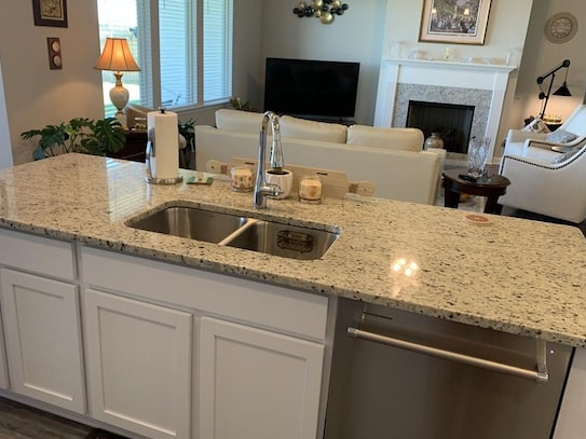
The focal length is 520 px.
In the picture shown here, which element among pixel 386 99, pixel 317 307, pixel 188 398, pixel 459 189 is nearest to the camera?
pixel 317 307

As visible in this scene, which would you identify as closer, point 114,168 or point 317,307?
point 317,307

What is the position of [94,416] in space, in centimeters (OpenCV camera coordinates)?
(-74, 74, 189)

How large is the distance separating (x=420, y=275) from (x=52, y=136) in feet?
10.7

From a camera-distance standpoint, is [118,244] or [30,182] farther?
[30,182]

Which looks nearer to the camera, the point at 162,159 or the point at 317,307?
the point at 317,307

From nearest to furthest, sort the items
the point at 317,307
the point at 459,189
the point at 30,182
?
the point at 317,307, the point at 30,182, the point at 459,189

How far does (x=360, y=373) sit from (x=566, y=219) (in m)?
3.82

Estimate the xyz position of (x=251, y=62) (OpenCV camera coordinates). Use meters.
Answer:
(-0.64, -2.45, 8.04)

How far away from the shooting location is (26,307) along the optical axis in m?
1.83

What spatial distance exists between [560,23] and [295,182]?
21.4 ft

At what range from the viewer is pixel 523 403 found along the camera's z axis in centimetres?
135

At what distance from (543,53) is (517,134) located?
202cm

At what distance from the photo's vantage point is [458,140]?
7.57 m

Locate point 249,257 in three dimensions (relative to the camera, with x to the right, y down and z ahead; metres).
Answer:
(-0.13, 0.11, 1.51)

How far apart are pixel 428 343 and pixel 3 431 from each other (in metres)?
1.70

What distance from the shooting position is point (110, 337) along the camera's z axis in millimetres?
1735

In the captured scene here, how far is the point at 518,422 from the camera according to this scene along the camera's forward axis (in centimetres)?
137

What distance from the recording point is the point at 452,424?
1.43 metres

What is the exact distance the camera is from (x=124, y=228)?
1.68m

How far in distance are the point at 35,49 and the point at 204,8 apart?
3.10m

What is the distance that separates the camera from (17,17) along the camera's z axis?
3.69 m

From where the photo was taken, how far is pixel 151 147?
215cm
